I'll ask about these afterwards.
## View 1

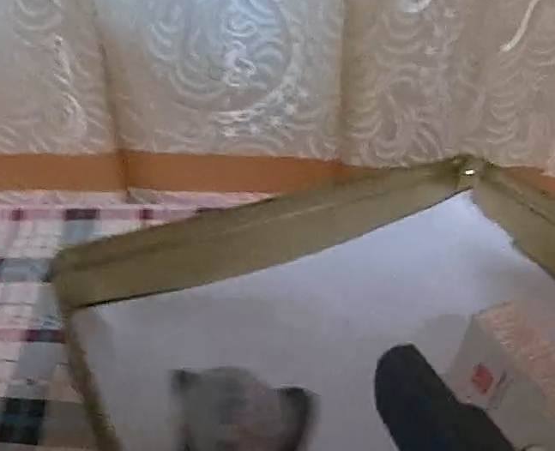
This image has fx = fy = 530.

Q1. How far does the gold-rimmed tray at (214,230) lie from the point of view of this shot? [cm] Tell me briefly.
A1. 26 cm.

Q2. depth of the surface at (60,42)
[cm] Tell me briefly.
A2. It's about 28 cm away.

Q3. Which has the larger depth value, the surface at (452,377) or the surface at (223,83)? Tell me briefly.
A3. Farther: the surface at (223,83)

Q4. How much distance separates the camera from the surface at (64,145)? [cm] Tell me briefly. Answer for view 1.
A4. Its depth is about 32 cm.

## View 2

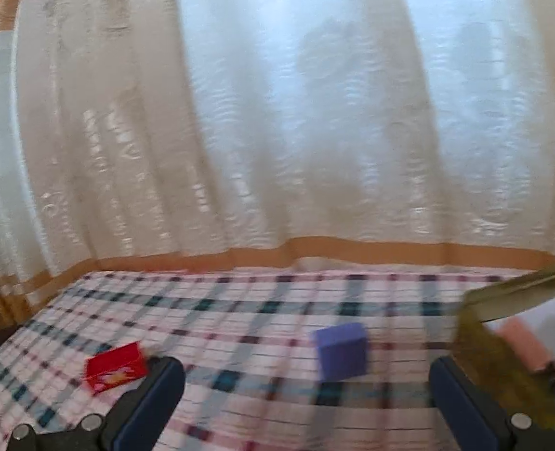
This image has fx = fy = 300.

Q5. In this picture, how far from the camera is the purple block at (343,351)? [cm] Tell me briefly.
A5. Close to 19 cm.

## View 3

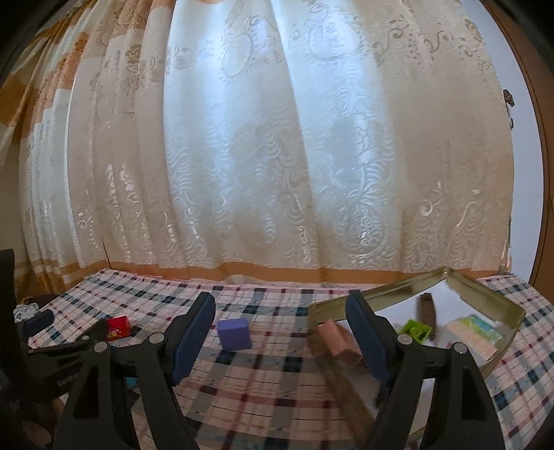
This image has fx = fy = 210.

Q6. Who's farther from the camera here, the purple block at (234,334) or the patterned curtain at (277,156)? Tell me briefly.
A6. That would be the patterned curtain.

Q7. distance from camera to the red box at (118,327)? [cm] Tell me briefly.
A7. Around 23 cm.

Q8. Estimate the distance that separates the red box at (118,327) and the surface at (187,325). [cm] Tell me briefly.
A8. Best guess: 28 cm.

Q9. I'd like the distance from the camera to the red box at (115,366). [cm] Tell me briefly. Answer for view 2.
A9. Looks like 22 cm.

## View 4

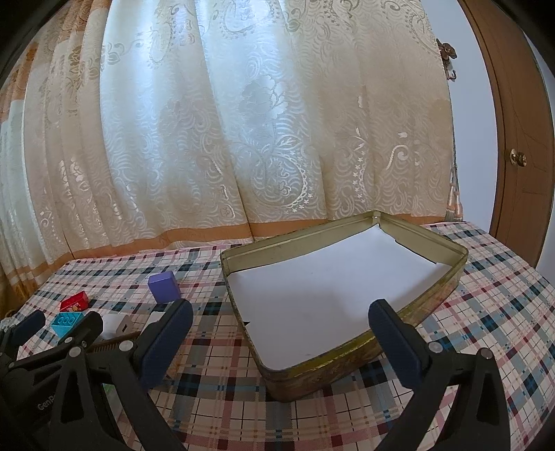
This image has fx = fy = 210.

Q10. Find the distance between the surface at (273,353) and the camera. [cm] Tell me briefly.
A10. Around 18 cm.

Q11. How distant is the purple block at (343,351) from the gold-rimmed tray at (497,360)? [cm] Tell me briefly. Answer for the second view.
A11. It's about 11 cm.

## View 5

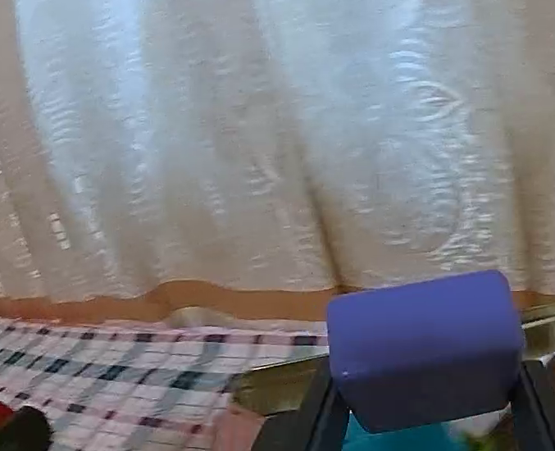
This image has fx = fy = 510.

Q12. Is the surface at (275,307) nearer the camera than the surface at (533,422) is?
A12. No

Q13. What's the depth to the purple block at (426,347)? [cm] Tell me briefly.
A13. The camera is 9 cm from the purple block at (426,347).

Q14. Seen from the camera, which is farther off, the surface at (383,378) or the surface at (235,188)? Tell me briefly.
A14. The surface at (235,188), I'd say.

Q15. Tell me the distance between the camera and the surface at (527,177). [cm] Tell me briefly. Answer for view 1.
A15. About 40 cm from the camera.

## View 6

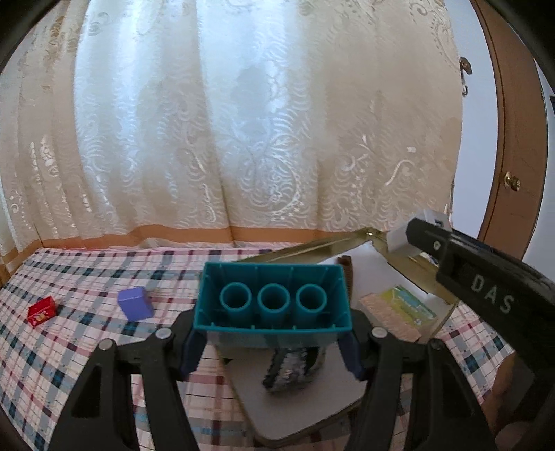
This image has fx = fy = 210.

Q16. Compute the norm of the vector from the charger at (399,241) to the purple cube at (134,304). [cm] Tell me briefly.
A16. My estimate is 28 cm.

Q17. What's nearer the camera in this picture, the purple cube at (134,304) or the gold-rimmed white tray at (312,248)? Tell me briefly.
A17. The purple cube is nearer the lens.

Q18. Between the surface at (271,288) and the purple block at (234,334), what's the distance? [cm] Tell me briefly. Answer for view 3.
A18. Roughly 15 cm in a straight line.

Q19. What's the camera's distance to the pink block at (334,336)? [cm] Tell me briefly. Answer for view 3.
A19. Estimated at 17 cm.

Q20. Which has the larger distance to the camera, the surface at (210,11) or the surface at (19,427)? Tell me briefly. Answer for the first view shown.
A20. The surface at (210,11), it's more distant.

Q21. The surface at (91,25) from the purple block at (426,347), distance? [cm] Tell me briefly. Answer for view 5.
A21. Looks like 46 cm.

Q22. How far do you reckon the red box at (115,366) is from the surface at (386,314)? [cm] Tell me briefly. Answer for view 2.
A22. It's about 26 cm.

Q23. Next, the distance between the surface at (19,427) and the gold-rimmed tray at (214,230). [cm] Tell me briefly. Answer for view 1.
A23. Just about 13 cm.

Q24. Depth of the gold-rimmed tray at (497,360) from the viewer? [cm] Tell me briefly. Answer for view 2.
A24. It's 13 cm away.

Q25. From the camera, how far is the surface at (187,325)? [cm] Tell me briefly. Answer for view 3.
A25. About 8 cm from the camera.

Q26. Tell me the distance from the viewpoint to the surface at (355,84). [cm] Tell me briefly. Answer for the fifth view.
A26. Estimated at 34 cm.

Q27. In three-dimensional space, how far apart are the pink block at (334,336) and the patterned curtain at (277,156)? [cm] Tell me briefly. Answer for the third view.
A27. Just about 26 cm.

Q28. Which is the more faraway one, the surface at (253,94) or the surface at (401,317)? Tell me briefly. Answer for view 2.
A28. Looks like the surface at (253,94).

